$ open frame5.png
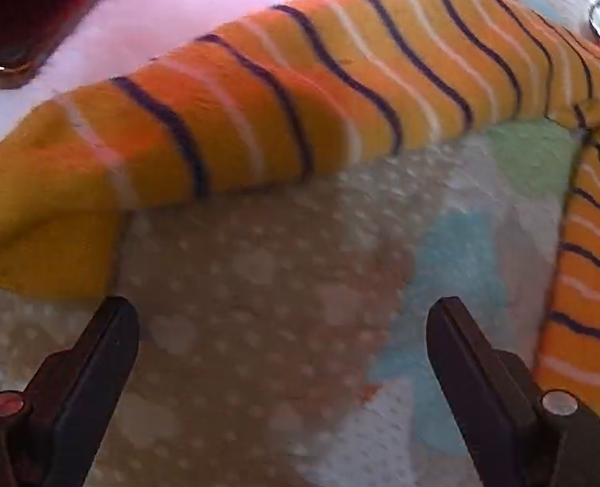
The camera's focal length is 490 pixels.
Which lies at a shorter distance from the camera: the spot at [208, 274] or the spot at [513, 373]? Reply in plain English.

It looks like the spot at [513, 373] is nearer.

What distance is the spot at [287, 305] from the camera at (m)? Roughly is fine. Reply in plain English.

The spot at [287, 305] sits about 0.15 meters away.

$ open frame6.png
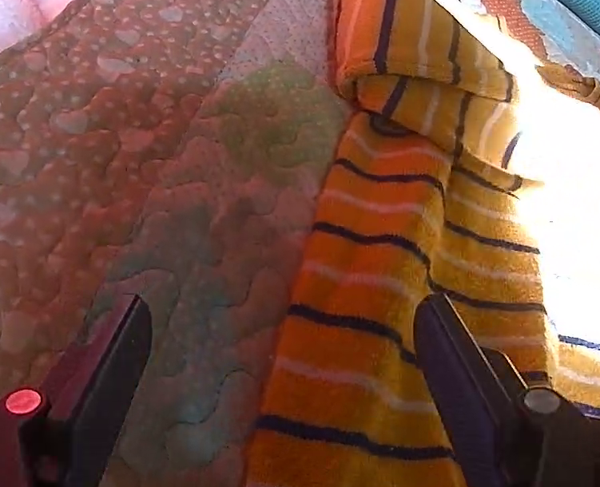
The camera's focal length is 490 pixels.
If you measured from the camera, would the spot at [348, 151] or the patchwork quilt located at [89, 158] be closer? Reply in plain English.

I'd say the patchwork quilt located at [89, 158].

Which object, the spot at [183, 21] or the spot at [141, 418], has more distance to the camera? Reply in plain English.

The spot at [183, 21] is further away.

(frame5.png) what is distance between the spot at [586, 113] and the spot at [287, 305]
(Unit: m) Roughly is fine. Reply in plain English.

The distance is about 0.23 meters.

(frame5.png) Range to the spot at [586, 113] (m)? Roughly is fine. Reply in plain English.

Around 0.25 meters.

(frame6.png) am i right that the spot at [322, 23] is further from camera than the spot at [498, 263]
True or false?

True.

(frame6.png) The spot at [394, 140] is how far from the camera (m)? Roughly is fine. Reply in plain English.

Its depth is about 0.24 meters.

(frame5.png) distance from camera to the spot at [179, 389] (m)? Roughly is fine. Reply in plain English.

About 0.13 meters.

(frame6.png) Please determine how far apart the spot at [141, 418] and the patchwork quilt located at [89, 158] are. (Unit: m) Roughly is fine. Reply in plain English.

roughly 0.10 meters

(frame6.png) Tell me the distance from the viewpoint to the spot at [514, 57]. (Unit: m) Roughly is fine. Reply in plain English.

Estimated at 0.38 meters.

